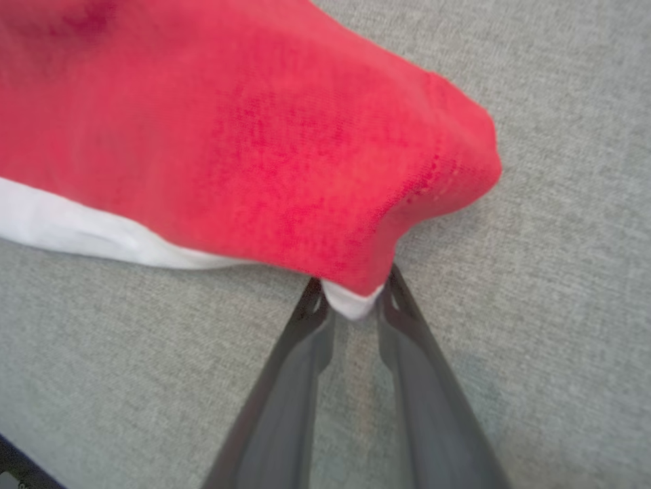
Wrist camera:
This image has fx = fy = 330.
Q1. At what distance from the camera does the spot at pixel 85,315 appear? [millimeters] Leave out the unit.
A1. 119

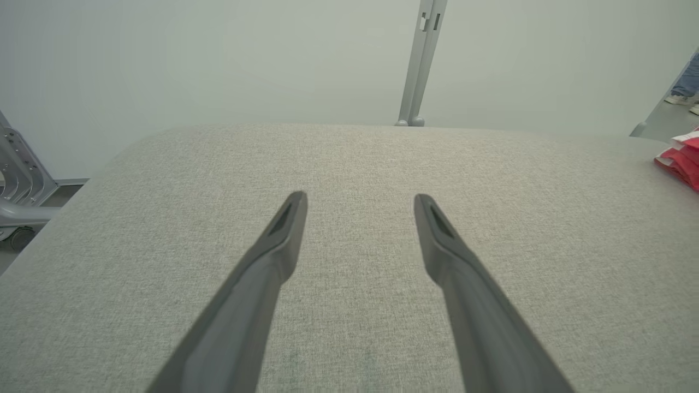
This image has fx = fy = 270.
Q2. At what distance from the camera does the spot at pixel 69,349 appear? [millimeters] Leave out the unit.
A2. 159

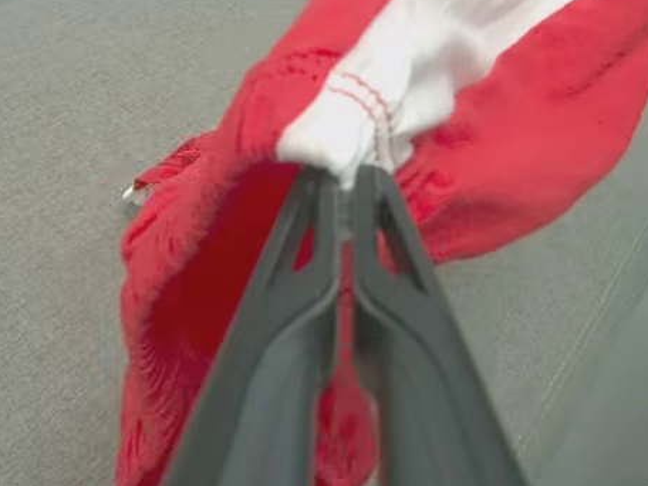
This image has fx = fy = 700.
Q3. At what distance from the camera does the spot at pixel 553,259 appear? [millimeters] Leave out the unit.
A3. 475

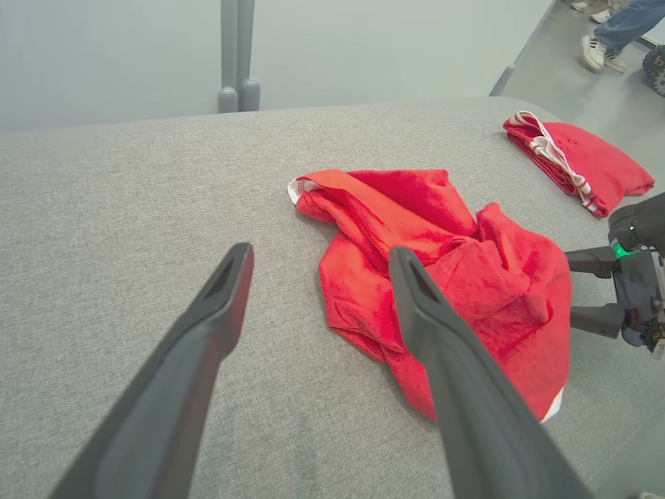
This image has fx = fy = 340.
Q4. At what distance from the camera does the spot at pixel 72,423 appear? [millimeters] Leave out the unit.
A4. 176

